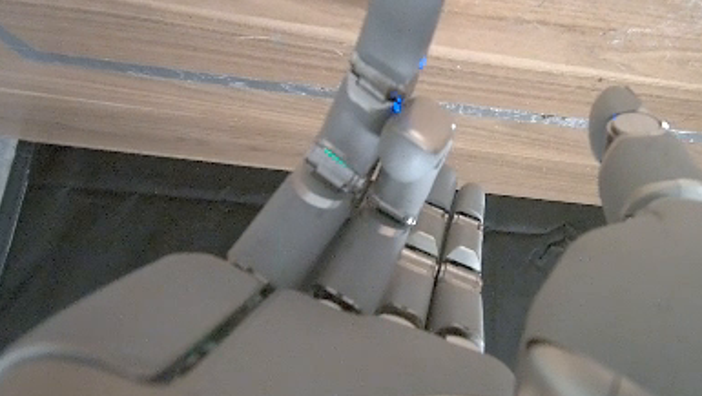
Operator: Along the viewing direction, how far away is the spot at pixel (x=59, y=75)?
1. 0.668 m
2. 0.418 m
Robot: 2
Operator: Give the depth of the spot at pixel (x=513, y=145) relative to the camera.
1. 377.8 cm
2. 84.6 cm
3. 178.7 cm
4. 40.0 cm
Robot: 4
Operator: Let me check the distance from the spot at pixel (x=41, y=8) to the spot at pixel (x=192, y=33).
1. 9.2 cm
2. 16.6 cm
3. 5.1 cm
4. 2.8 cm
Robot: 1
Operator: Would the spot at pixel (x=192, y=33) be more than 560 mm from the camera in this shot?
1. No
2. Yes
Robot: 1
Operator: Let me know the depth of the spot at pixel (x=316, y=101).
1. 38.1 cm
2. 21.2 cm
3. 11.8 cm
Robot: 1
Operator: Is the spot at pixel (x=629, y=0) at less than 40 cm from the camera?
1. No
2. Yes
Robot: 2
